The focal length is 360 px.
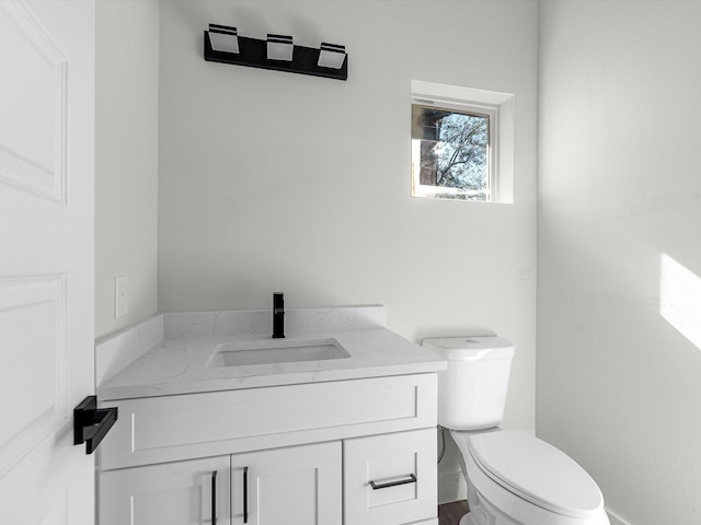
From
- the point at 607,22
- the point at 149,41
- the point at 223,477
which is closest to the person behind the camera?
the point at 223,477

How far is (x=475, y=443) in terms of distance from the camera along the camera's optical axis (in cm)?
134

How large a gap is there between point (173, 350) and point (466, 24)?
1971 millimetres

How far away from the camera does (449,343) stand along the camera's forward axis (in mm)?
1638

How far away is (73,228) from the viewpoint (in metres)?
0.55

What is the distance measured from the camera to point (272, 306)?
1540 mm

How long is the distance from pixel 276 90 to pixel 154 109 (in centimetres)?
48

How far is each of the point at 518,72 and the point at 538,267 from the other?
102cm

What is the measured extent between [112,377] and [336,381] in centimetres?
58

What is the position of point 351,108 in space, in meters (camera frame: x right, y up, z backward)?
(0.00, 0.69, -1.63)

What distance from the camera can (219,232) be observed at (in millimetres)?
1489

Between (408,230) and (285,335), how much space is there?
735 millimetres

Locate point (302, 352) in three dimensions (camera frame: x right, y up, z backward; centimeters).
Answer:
(-18, -35, -139)

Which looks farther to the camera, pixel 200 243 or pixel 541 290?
pixel 541 290

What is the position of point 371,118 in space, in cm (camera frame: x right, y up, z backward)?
(10, 66, -165)

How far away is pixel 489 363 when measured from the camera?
62.8 inches

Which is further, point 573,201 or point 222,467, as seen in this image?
point 573,201

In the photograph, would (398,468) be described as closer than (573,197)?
Yes

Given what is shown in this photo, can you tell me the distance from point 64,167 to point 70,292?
186 mm

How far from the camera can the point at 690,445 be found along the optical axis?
4.03ft

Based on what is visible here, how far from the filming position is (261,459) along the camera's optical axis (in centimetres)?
96

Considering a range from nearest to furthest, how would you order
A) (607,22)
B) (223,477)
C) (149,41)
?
(223,477) → (149,41) → (607,22)

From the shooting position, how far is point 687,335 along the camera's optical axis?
49.2 inches
